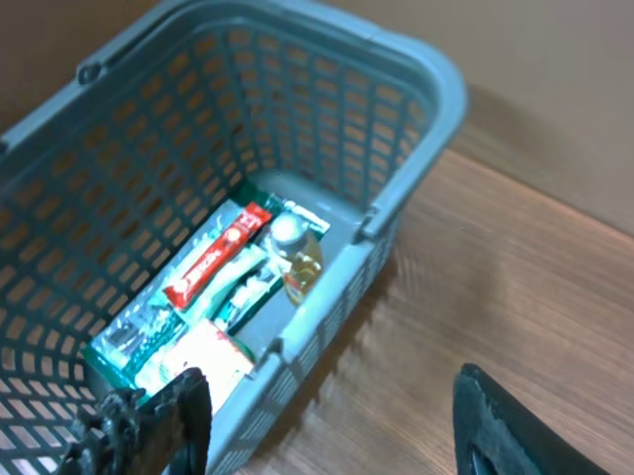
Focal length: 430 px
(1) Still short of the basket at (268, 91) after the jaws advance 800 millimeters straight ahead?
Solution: no
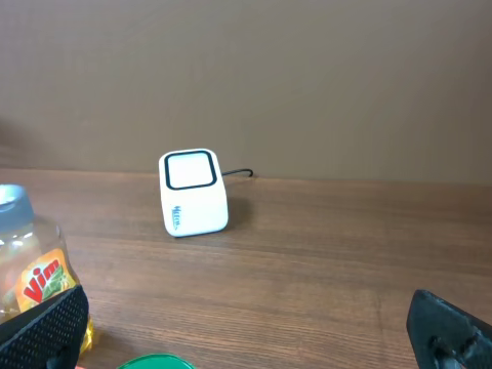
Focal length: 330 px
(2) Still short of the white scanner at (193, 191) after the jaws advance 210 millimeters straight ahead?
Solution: yes
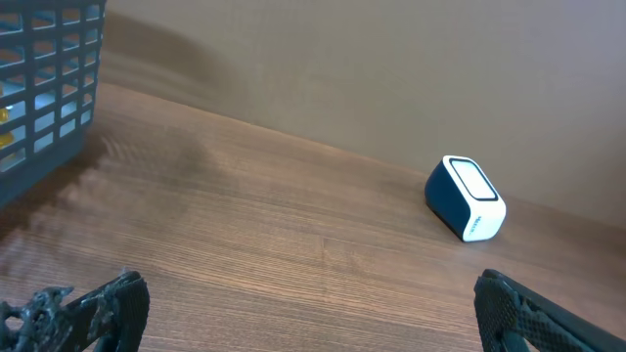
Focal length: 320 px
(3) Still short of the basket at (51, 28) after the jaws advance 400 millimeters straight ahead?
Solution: no
